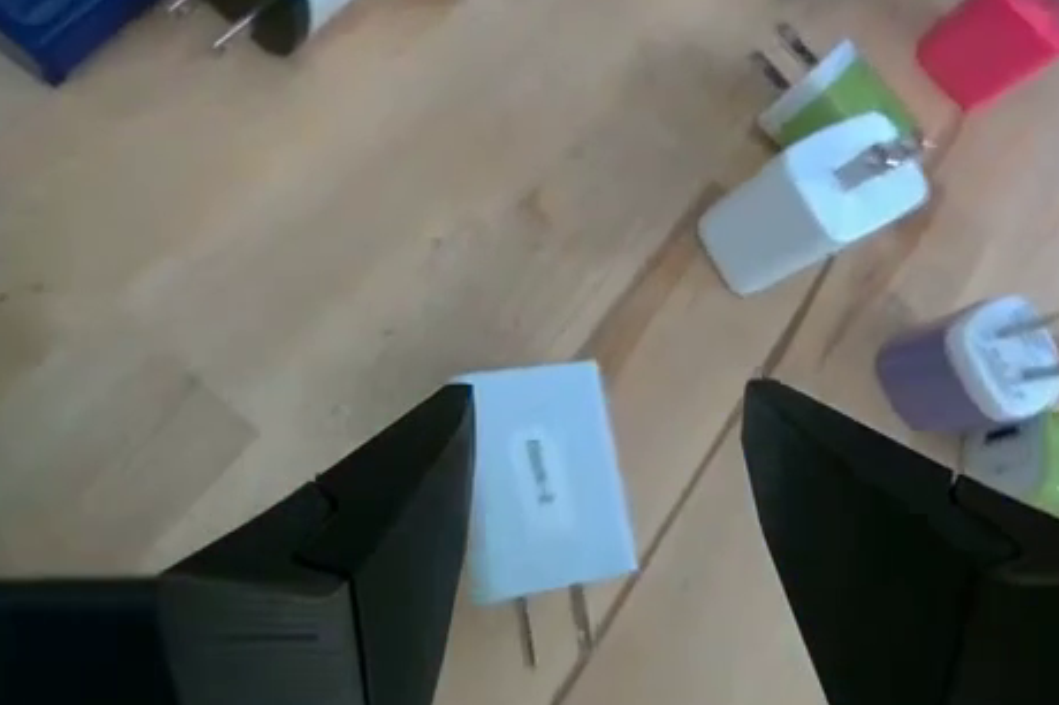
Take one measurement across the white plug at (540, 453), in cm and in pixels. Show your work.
Actual span: about 4.7 cm
Endpoints: (531, 368), (555, 588)
Span in the image = sqrt((555 - 531)^2 + (588 - 368)^2) = 221 px
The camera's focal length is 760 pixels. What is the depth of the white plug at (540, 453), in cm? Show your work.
Depth = focal length * actual span / span in the image = 760 * 4.7 / 221 = 16.2 cm
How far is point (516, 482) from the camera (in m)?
0.163
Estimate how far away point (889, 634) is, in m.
0.071
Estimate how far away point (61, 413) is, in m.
0.155
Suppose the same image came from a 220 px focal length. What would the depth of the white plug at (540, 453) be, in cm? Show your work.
Depth = focal length * actual span / span in the image = 220 * 4.7 / 221 = 4.7 cm
